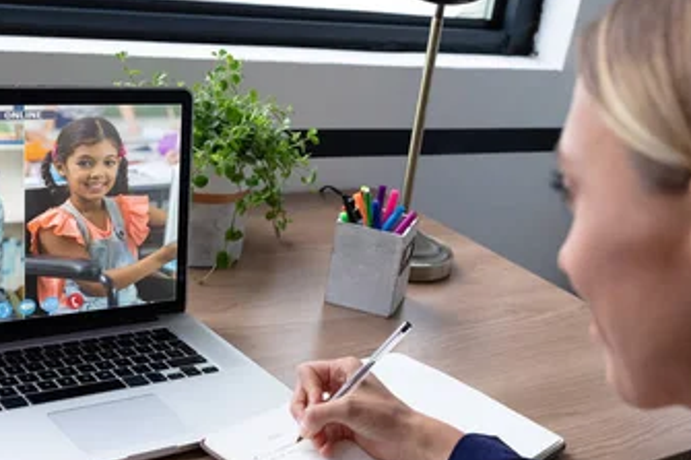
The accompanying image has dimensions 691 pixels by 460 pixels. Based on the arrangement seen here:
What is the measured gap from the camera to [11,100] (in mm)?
1036

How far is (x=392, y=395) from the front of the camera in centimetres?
103

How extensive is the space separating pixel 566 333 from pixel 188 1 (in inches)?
31.1

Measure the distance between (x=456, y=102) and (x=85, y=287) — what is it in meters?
0.90

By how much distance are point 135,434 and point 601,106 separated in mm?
558

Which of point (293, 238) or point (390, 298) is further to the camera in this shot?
point (293, 238)

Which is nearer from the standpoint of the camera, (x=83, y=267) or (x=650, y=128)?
(x=650, y=128)

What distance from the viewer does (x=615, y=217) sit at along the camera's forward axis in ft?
1.88

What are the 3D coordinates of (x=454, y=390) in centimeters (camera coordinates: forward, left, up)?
(113, -11, -17)

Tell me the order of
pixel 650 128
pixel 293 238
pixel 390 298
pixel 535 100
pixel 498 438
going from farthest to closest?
pixel 535 100
pixel 293 238
pixel 390 298
pixel 498 438
pixel 650 128

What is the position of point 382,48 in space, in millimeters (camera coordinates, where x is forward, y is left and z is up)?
(1850, -63, 305)

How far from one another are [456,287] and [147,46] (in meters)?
0.57

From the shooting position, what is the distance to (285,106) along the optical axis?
5.47ft

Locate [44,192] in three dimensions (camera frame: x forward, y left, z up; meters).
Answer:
(1.07, 0.29, 0.04)

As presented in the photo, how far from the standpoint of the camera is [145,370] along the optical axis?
3.52 ft

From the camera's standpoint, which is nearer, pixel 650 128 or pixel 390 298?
pixel 650 128

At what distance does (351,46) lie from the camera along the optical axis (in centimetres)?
182

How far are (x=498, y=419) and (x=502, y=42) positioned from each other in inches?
43.0

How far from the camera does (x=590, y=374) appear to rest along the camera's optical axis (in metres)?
1.22

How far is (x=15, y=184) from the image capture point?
3.45 feet

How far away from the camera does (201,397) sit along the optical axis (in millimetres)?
1043

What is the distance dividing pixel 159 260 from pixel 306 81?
0.57 meters

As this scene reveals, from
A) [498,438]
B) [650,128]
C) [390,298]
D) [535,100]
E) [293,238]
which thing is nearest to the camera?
[650,128]
